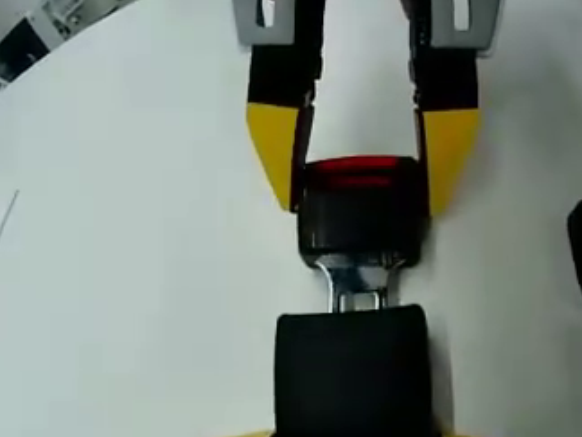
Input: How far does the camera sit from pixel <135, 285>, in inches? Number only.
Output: 7.5
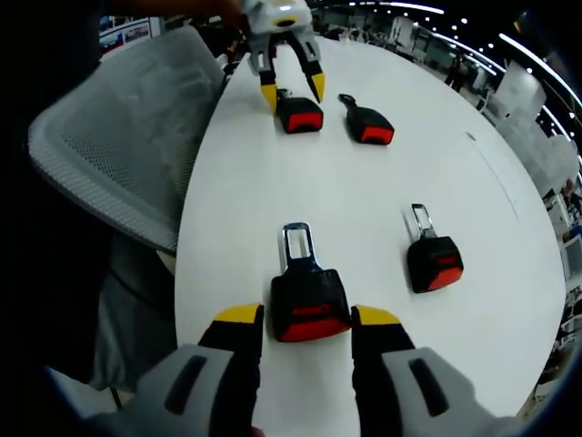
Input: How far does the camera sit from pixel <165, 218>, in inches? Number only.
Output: 6.3
